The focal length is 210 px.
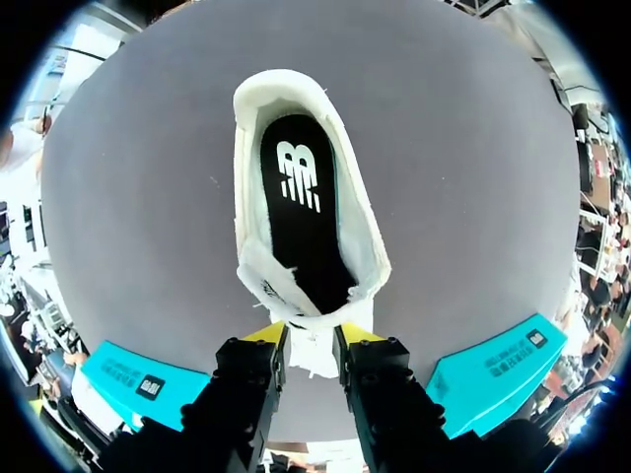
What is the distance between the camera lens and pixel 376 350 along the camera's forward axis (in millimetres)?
80

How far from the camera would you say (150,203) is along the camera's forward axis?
0.20 m

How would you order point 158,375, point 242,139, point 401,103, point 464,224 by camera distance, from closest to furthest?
point 242,139 → point 401,103 → point 464,224 → point 158,375

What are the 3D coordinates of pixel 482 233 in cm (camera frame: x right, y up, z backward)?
(22.9, 1.1, -21.4)

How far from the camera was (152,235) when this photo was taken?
214mm

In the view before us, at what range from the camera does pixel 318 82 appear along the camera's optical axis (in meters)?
0.17

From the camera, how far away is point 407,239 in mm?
217

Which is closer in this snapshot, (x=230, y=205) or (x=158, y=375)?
(x=230, y=205)

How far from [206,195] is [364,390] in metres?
0.22

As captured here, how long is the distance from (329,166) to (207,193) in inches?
5.40

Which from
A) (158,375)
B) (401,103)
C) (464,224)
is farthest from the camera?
(158,375)

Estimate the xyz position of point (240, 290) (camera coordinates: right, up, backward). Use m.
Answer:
(-0.087, -0.058, -0.232)

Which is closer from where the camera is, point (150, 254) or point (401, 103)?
point (401, 103)

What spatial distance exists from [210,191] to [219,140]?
5.7 centimetres

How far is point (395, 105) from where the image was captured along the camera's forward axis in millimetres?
177

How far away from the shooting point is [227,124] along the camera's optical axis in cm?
18.3

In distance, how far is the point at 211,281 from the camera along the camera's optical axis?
0.754ft

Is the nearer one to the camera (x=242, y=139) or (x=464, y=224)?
(x=242, y=139)

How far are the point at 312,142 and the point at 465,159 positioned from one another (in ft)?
0.64

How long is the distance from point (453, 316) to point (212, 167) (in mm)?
376

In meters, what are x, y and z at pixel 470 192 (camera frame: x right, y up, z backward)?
(0.196, 0.061, -0.201)

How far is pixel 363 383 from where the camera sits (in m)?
0.06

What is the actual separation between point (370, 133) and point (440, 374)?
383 millimetres
